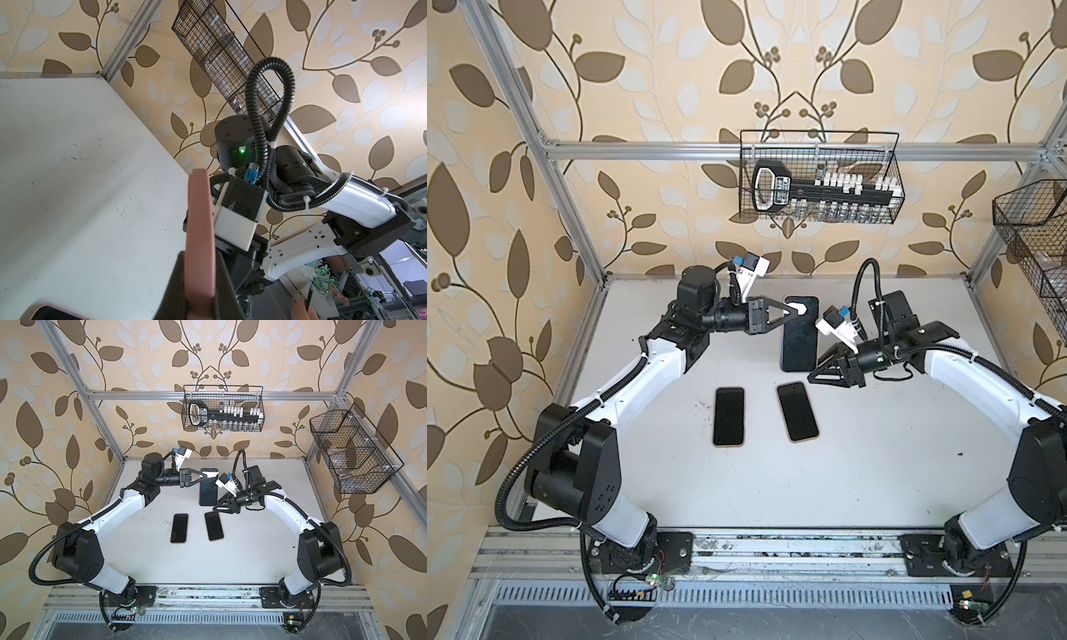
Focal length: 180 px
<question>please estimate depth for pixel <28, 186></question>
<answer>about 0.293 m</answer>
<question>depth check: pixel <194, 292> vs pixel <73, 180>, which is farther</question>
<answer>pixel <73, 180></answer>
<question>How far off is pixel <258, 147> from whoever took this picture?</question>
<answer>about 0.171 m</answer>
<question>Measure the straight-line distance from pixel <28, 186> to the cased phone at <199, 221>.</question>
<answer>about 0.392 m</answer>
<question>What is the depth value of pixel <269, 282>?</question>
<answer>about 0.467 m</answer>
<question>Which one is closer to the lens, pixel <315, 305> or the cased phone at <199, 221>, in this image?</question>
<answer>the cased phone at <199, 221></answer>
